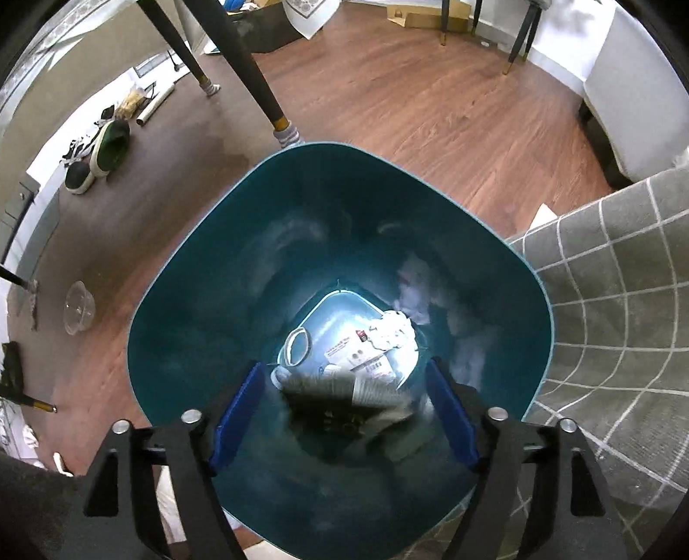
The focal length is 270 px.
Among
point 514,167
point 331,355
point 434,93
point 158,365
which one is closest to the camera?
point 158,365

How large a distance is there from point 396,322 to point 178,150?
736 millimetres

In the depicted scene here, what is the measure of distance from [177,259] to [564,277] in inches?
10.33

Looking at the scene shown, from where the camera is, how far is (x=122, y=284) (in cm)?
46.8

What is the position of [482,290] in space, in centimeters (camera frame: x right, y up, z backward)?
(10.4, -0.7, -18.1)

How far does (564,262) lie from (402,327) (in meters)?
0.25

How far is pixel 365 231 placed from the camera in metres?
0.26

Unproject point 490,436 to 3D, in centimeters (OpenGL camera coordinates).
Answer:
(4.4, -4.7, -6.1)

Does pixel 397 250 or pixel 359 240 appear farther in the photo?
pixel 359 240

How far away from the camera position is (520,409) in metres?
0.11

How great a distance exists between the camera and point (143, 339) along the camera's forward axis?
0.458 feet

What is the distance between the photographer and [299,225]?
243 millimetres

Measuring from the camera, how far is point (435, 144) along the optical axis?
526 mm

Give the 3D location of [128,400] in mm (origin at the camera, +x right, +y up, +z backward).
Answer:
(-463, -251, -384)

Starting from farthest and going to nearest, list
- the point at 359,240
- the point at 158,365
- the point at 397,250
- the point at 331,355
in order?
1. the point at 331,355
2. the point at 359,240
3. the point at 397,250
4. the point at 158,365

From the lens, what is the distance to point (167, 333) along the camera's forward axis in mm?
164

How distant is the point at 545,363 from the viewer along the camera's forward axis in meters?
0.11

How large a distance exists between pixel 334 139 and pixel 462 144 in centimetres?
29.9

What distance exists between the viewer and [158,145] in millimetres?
616

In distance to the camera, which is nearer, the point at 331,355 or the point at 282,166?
the point at 282,166

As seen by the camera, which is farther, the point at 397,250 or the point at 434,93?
the point at 434,93

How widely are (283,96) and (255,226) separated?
0.66 m

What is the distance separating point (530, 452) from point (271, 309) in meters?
0.31
